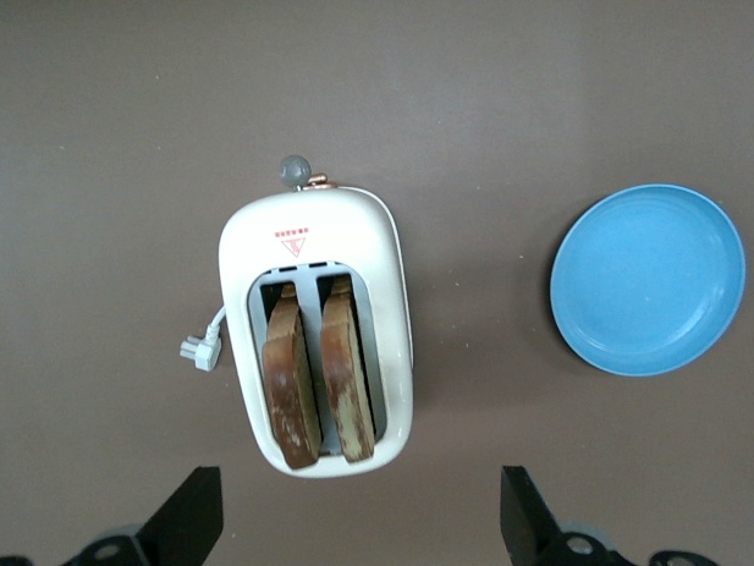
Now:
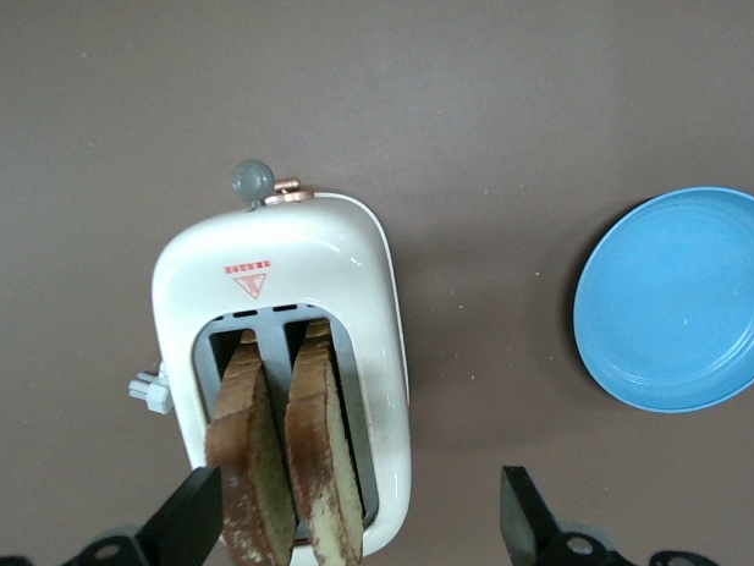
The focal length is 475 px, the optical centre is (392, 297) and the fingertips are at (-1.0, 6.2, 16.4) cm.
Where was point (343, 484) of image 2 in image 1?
[360, 393]
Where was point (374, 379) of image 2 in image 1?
[384, 322]
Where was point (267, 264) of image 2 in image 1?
[306, 230]
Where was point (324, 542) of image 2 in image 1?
[346, 428]
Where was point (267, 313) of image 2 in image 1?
[304, 269]
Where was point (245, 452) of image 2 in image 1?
[291, 361]
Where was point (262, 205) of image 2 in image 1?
[301, 190]
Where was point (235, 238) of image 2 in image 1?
[282, 211]
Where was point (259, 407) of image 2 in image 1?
[298, 337]
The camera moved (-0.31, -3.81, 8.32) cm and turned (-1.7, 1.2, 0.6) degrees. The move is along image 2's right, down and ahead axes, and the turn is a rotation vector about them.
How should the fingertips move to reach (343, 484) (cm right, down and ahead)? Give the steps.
Same point in image 1: (360, 393)
Lens distortion: small
Without the rotation = (360, 393) rotated by (1.7, -1.2, -0.6) degrees = (351, 379)
Parallax in y = 379 - 484 = -105 px
Pixels from centre = 379 - 297 = 82 px
Depth = (focal length * move down - pixels from centre * move ahead) / parallax = (475 * (-3.81) - 82 * 8.32) / (-105) = (-1809.75 - 682.24) / (-105) = -2491.99 / (-105) = 23.7 cm
Right of the camera = (x - centre x) * depth / focal length = (343 - 392) * 23.7 / 475 = -2.4 cm
Down from the camera = (y - centre y) * depth / focal length = (484 - 297) * 23.7 / 475 = 9.3 cm
From the fingertips = (right, down, depth) - fingertips = (-2.4, 9.3, 23.7) - (-1.0, 6.2, 16.4) = (-1.4, 3.1, 7.3) cm
Would the fingertips close on that exact spot? no
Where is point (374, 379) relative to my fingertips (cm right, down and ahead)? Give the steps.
Same point in image 1: (384, 322)
Lens distortion: small
Without the rotation = (384, 322) rotated by (1.7, -1.2, -0.6) degrees = (374, 308)
Parallax in y = 308 - 379 = -71 px
Pixels from centre = 308 - 297 = 11 px
Depth = (focal length * move down - pixels from centre * move ahead) / parallax = (475 * (-3.81) - 11 * 8.32) / (-71) = (-1809.75 - 91.52) / (-71) = -1901.27 / (-71) = 26.8 cm
Right of the camera = (x - centre x) * depth / focal length = (374 - 392) * 26.8 / 475 = -1.0 cm
Down from the camera = (y - centre y) * depth / focal length = (379 - 297) * 26.8 / 475 = 4.6 cm
From the fingertips = (right, down, depth) - fingertips = (-1.0, 4.6, 26.8) - (-1.0, 6.2, 16.4) = (0.0, -1.6, 10.4) cm
Would the fingertips close on that exact spot? no
